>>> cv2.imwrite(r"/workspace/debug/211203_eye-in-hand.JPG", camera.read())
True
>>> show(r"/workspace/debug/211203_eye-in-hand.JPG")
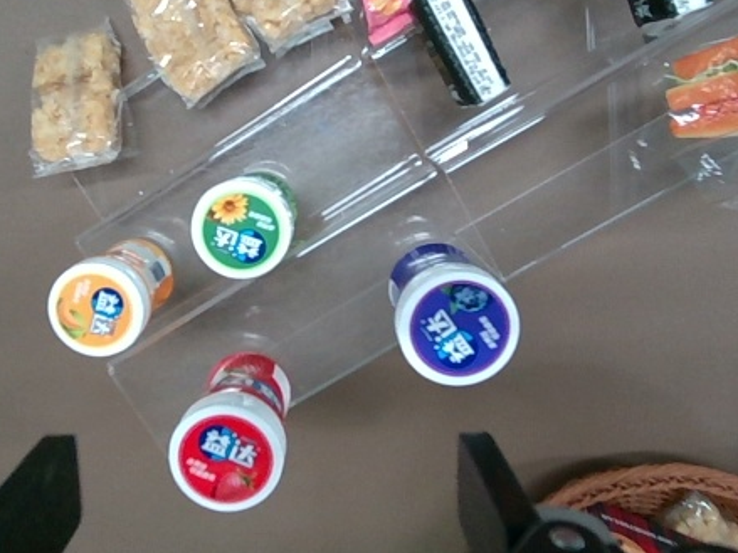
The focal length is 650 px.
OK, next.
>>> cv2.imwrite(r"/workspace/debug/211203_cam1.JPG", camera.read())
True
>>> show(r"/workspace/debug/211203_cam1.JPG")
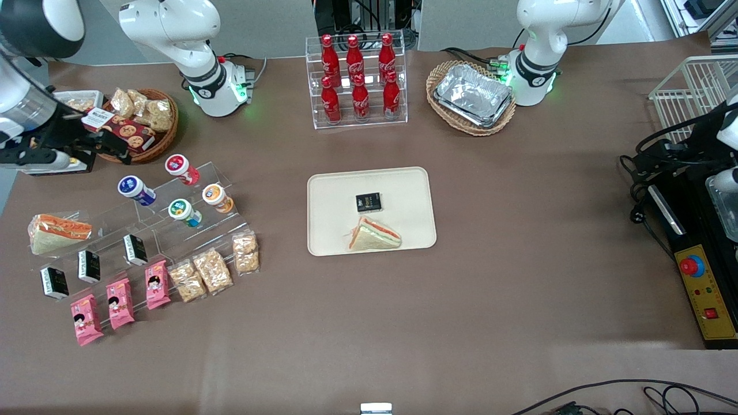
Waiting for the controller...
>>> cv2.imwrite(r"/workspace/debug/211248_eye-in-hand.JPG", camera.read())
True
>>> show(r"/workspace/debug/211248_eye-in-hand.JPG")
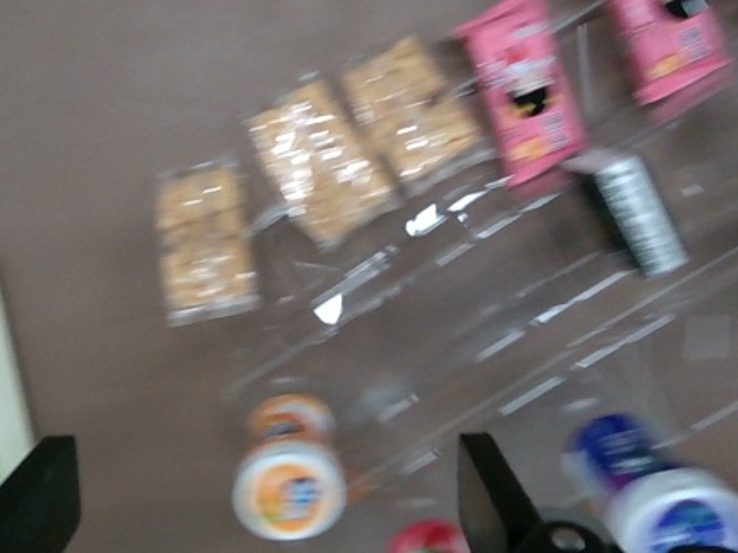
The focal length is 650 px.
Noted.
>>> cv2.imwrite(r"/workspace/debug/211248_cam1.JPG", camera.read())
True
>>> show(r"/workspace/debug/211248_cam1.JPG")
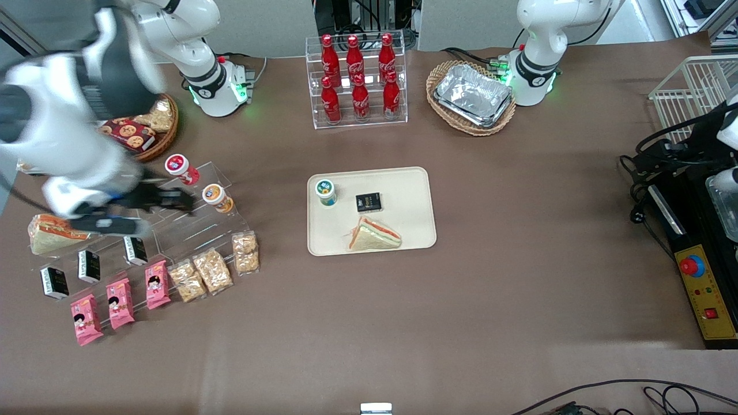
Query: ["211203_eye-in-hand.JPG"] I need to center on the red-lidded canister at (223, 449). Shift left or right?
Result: Hmm, left.
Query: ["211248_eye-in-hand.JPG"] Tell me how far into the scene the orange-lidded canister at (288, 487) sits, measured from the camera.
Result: Approximately 0.363 m.
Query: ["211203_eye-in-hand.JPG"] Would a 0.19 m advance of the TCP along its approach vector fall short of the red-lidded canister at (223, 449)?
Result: No
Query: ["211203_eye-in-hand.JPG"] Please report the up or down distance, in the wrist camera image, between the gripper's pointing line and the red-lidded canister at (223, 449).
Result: 0.074 m down in the wrist view.
